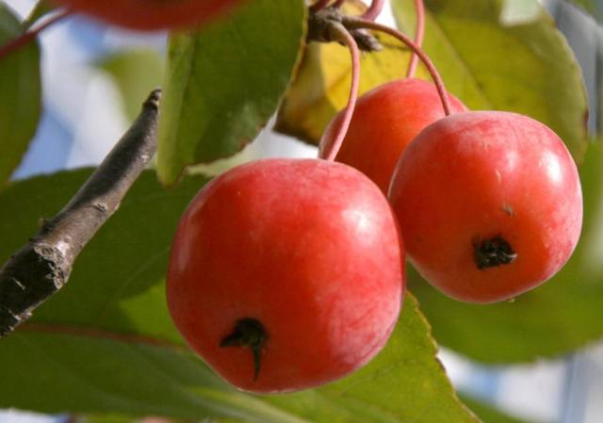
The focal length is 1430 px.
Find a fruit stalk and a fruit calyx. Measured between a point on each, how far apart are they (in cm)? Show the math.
Fruit stalk: at (353, 90), depth ≈ 20.5 cm
Fruit calyx: at (248, 339), depth ≈ 16.9 cm
Gap in the image plane ≈ 3.5 cm
Depth gap = 20.5 - 16.9 = 3.6 cm
Total distance = √(gap in the image plane² + depth gap²) = √(3.5² + 3.6²) = 5.0 cm
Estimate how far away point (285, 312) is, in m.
0.17
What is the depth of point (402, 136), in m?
0.21
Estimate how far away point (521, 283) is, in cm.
18.7
